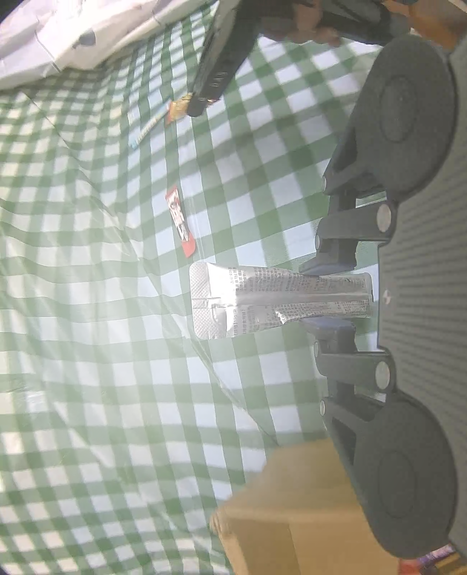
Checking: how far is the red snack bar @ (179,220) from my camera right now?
32.8 cm

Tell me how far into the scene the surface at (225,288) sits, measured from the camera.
12.7 cm

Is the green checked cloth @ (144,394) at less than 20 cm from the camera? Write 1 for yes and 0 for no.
0

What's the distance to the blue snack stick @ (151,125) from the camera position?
37.7 cm

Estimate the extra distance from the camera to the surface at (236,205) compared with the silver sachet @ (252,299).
16.6 cm

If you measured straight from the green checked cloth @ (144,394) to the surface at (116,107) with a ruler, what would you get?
57.3 cm

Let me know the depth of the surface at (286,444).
26.0 cm

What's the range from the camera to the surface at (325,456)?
19.9 cm

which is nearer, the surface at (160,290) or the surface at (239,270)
the surface at (239,270)

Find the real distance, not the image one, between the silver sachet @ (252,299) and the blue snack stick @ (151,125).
41.7 cm

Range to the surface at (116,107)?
43.4 cm

